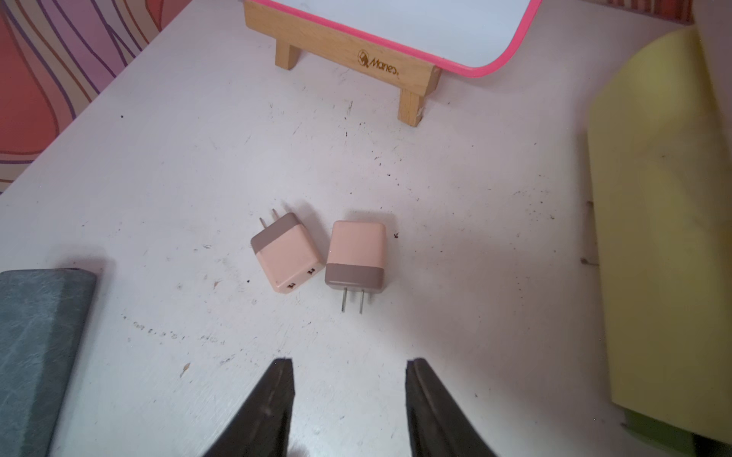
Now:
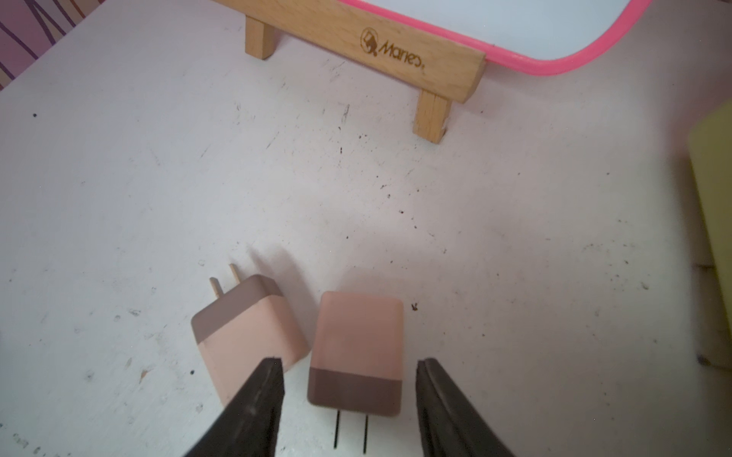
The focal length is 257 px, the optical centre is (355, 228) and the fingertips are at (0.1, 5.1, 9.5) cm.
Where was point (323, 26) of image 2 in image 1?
[333, 48]
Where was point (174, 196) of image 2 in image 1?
[228, 169]
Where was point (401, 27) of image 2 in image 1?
[383, 49]
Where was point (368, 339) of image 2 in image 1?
[363, 246]
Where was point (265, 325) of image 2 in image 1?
[298, 240]
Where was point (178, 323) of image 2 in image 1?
[237, 252]
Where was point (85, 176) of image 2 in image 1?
[163, 158]
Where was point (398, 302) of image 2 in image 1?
[383, 225]
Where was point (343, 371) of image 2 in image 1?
[347, 264]
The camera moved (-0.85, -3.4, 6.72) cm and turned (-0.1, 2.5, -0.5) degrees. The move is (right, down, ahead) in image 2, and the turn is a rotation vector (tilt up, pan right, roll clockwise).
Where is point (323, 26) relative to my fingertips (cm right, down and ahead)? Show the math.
In image 1: (333, 48)
Lens distortion: small, but non-square pixels can throw off triangulation
Depth by eye ≈ 13.5 cm
Right of the camera ≈ -1.6 cm
Down from the camera ≈ -9.9 cm
Offset = (right, down, depth) - fingertips = (-1.6, -9.9, 13.5) - (0.1, 5.1, 9.5) = (-1.7, -15.0, 4.0) cm
Would closing now pinch that exact spot? no
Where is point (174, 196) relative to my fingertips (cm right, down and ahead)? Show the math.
In image 1: (228, 169)
Lens distortion: small
With the camera's turn undone = (228, 169) rotated by (0.1, -2.5, 0.5) degrees = (214, 166)
Parallax in x = 214 - 174 = 40 px
Pixels from centre = 214 - 355 = -141 px
Depth = (focal length * move right - pixels from centre * move ahead) / parallax = (257 * (-0.85) - (-141) * 6.72) / 40 = (-218.45 - (-947.52)) / 40 = 729.07 / 40 = 18.2 cm
Right of the camera ≈ -12.8 cm
Down from the camera ≈ -2.1 cm
Offset = (right, down, depth) - fingertips = (-12.8, -2.1, 18.2) - (0.1, 5.1, 9.5) = (-12.9, -7.2, 8.7) cm
Would closing now pinch that exact spot? no
